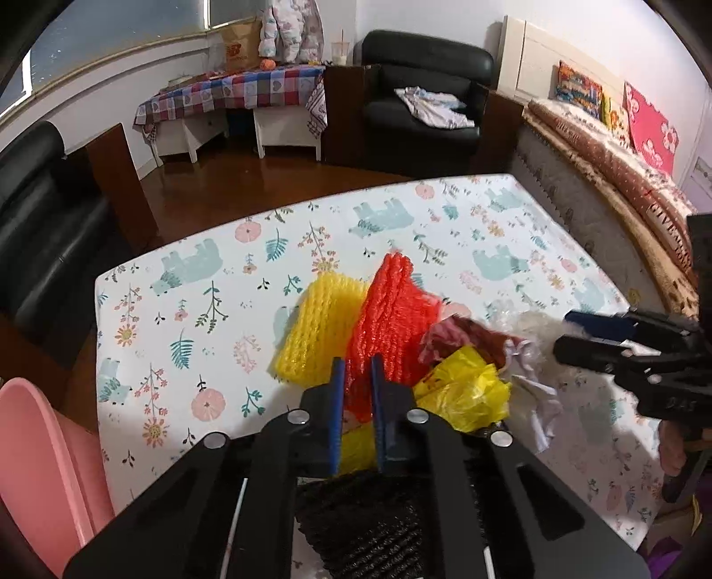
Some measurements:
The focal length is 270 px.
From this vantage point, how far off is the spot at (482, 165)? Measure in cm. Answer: 110.0 centimeters
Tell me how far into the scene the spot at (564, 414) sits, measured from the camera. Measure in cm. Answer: 14.1 centimeters
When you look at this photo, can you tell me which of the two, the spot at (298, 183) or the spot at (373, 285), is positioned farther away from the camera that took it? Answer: the spot at (298, 183)
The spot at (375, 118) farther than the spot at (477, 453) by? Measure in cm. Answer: 97.5 centimeters
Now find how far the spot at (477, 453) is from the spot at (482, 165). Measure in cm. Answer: 134.5 centimeters
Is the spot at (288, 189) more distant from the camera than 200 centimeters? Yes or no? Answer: no
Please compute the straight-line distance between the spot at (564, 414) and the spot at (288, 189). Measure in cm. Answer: 127.8 centimeters
